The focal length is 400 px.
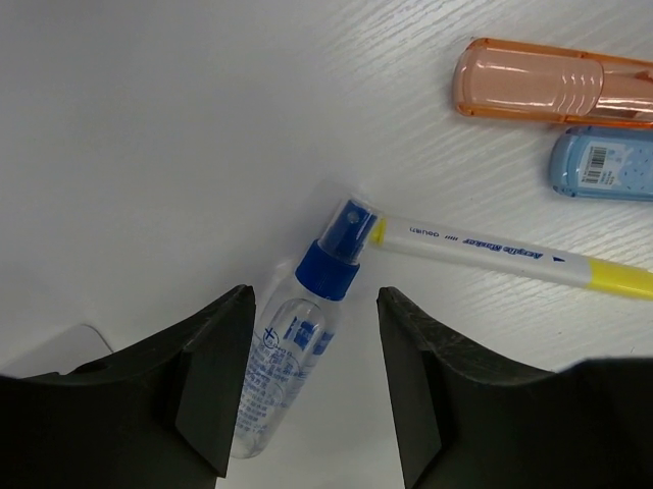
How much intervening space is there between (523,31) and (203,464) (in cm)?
17.4

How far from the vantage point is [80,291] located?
0.199 metres

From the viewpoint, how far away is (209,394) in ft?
0.323

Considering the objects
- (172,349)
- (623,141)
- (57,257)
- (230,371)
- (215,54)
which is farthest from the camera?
(57,257)

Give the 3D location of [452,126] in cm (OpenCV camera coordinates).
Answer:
(4.9, -4.9, 15.7)

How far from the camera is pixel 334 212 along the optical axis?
173 mm

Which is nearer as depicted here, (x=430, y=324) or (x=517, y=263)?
(x=430, y=324)

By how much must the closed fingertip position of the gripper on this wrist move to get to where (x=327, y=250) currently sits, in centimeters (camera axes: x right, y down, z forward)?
(0.5, -1.6, 0.6)

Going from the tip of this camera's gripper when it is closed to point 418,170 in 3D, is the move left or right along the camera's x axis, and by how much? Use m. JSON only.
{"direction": "right", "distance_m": 0.042}

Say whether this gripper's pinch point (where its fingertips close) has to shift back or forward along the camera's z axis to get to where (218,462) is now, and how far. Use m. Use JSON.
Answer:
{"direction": "back", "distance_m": 0.043}

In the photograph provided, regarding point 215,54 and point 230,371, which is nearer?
point 230,371

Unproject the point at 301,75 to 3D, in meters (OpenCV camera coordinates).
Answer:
(-0.011, -0.070, 0.159)

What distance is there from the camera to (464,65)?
0.460 feet

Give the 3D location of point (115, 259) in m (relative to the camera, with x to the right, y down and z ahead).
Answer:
(-0.103, 0.004, 0.192)

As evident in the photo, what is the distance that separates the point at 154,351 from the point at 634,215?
17.9 centimetres

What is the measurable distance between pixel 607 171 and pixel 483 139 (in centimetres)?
4.5

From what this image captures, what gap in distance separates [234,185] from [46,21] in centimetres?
10.2

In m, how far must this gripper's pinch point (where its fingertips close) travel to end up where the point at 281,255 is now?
0.038

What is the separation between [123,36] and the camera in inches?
6.42

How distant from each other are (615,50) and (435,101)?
0.215ft

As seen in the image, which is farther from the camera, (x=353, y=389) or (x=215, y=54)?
(x=353, y=389)

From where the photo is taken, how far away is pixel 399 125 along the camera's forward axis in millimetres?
160

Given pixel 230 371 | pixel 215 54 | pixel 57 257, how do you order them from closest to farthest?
pixel 230 371
pixel 215 54
pixel 57 257

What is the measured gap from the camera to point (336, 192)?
0.558ft

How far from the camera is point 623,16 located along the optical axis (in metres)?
0.141

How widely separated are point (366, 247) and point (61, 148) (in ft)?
0.477

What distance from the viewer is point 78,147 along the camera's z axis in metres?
0.179
